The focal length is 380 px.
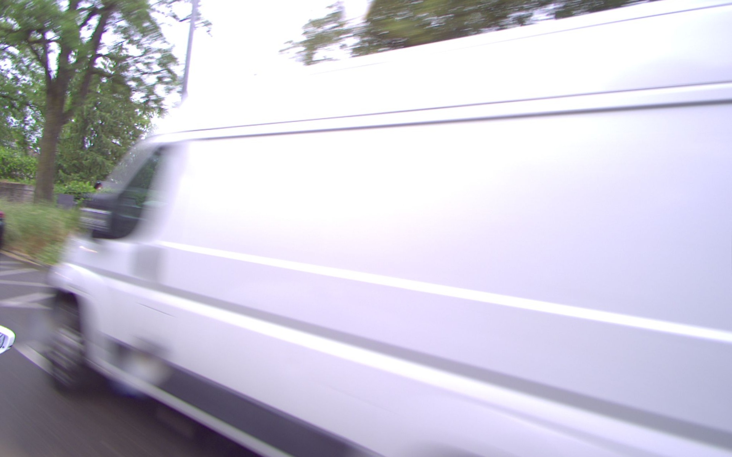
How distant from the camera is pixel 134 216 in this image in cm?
267

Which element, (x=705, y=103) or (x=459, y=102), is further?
(x=459, y=102)

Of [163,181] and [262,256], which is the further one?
[163,181]

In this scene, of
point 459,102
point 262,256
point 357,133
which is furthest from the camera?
point 262,256

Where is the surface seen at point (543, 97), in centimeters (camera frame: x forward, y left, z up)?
(127, -59, 46)

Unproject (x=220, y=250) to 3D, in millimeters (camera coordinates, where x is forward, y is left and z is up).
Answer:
(2151, 839, -66)

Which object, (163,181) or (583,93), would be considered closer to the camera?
(583,93)

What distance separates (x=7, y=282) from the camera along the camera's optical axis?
6.45 m

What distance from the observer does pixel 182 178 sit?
2434mm

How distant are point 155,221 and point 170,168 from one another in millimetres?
354

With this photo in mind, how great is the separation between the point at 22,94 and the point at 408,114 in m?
26.7

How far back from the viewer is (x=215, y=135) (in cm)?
234

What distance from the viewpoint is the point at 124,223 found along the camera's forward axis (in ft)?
9.08

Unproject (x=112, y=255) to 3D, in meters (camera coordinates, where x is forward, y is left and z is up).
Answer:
(2.74, 1.86, -0.12)

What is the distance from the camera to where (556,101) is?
1.23m

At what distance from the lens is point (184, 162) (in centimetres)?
248

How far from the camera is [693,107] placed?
1079 mm

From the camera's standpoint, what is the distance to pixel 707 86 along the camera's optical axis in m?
1.05

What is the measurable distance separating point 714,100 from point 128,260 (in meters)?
3.11

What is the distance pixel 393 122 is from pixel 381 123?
8 centimetres

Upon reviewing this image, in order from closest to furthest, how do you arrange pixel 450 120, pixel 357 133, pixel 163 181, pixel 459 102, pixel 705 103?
pixel 705 103
pixel 459 102
pixel 450 120
pixel 357 133
pixel 163 181

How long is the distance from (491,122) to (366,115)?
0.64 metres

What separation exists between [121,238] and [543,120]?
2.85 metres
